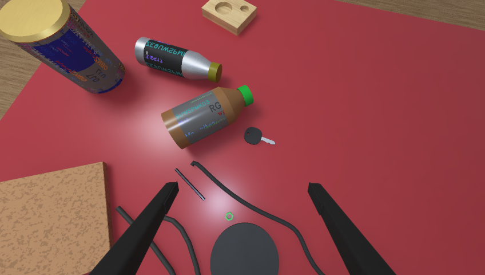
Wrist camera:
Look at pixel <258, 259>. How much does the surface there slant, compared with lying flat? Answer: about 0 degrees
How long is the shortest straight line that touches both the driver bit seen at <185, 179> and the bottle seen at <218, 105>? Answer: about 3 centimetres
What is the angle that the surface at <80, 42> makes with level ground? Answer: about 90 degrees
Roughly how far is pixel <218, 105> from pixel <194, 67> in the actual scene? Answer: about 9 centimetres
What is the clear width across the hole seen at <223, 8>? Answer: about 3 centimetres
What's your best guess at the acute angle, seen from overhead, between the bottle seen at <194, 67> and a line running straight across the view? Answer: about 18 degrees
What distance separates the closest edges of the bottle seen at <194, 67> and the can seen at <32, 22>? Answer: about 3 centimetres
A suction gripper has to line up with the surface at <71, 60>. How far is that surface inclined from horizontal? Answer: about 90 degrees
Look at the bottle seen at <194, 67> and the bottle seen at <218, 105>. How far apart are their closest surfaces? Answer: about 2 centimetres
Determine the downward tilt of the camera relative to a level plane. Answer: about 73 degrees
